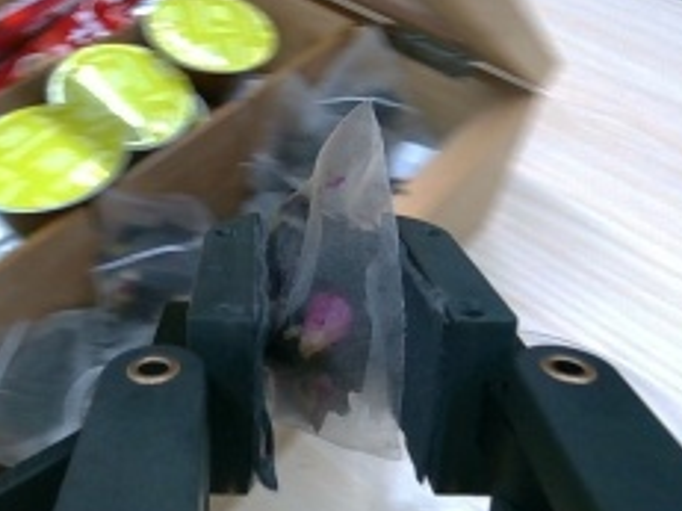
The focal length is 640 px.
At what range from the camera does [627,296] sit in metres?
0.291

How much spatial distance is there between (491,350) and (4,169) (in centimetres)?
16.9

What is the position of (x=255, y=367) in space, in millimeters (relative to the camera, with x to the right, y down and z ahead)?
(-10, 13, 75)

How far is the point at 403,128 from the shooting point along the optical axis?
248 mm

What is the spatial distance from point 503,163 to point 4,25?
8.17 inches

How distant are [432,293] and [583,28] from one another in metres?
0.401

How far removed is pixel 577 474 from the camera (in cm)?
5.8

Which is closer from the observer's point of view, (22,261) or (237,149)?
(22,261)

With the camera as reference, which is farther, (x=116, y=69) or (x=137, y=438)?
(x=116, y=69)

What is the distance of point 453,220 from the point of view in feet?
0.805

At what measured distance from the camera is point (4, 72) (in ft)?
0.765

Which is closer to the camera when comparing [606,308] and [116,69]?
[116,69]

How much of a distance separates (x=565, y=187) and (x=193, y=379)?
296mm

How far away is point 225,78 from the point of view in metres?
0.250

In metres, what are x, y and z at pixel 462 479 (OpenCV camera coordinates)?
(0.015, 0.028, 0.083)

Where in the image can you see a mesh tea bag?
(341, 299)

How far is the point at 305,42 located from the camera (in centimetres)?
28.0

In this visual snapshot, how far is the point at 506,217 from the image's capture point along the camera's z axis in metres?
0.312
